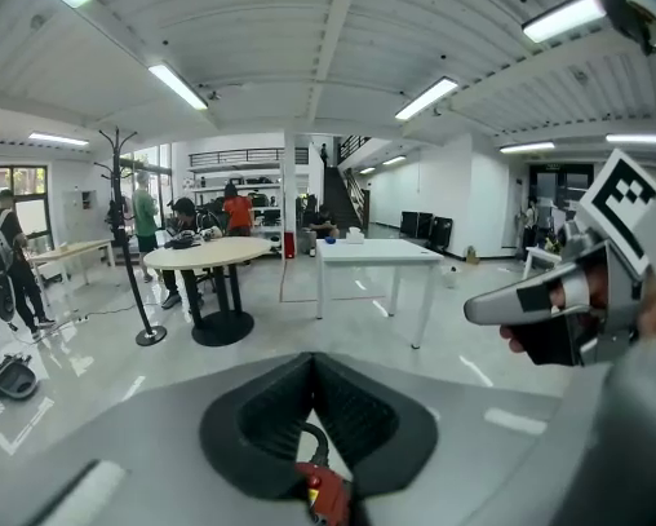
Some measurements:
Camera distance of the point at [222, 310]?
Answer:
125.4 centimetres
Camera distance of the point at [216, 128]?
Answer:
283.3 centimetres
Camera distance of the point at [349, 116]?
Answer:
312.6 centimetres
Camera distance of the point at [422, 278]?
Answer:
270.4 centimetres
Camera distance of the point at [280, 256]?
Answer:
361.7 centimetres
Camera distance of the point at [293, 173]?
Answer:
349.3 centimetres
